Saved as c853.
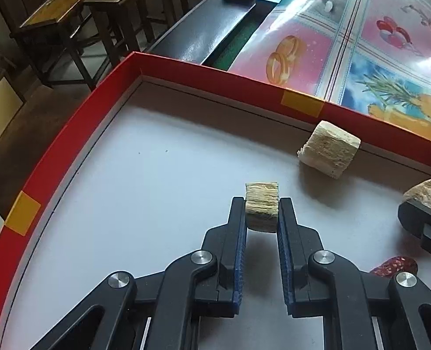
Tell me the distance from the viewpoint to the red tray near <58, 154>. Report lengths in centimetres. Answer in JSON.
{"result_cm": 14.8}

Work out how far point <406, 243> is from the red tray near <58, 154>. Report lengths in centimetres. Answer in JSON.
{"result_cm": 21.3}

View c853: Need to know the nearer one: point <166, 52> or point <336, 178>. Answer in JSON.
{"result": "point <336, 178>"}

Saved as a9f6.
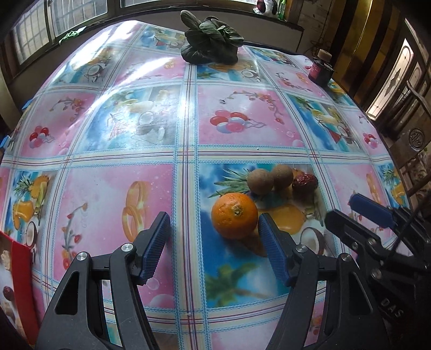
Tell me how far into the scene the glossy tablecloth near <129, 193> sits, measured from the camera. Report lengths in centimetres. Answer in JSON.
{"result_cm": 13.1}

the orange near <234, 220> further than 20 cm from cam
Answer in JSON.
{"result": false}

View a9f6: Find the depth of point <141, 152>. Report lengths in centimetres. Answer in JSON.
{"result_cm": 15.3}

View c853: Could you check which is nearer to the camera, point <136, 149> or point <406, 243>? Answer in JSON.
{"result": "point <406, 243>"}

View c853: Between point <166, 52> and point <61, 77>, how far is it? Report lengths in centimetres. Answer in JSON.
{"result_cm": 147.3}

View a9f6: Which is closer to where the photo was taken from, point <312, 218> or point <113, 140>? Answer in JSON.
{"result": "point <312, 218>"}

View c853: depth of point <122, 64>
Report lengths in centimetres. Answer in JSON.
{"result_cm": 16.8}

